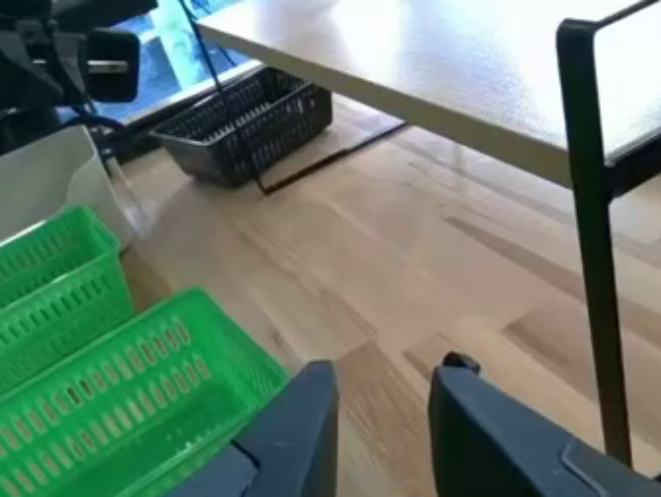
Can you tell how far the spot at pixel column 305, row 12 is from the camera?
I'd estimate 39.2 cm.

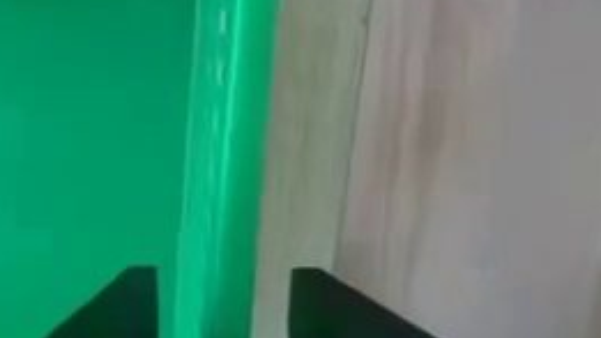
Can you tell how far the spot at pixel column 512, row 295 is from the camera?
I'd estimate 30.0 cm.

